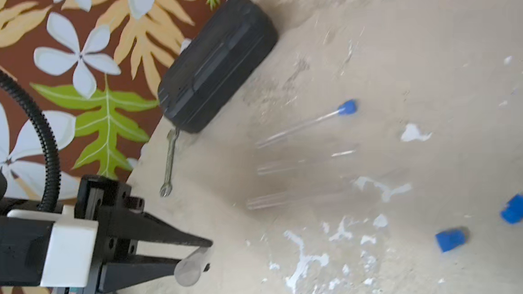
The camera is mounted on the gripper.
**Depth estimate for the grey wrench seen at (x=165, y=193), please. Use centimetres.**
Approximately 56.7 cm.

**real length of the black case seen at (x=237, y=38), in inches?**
Approximately 9.3 in.

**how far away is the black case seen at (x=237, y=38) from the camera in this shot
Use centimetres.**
Approximately 50.7 cm.

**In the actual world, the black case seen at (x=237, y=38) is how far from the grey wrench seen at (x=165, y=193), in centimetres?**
Approximately 29.1 cm.

